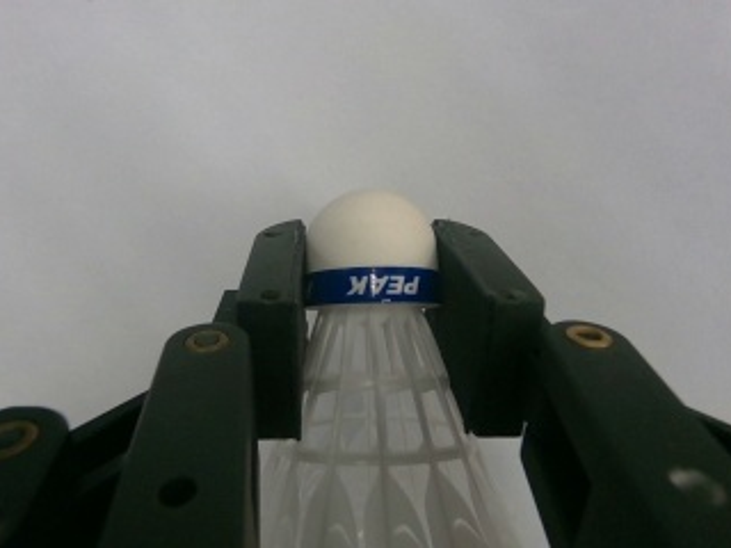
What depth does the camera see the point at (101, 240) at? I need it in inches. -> 5.9 in
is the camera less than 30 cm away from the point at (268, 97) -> yes
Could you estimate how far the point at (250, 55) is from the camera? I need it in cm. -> 15.4 cm
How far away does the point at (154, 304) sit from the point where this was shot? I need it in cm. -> 15.1 cm
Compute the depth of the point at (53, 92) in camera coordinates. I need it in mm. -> 151 mm
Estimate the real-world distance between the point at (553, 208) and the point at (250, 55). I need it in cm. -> 10.6 cm
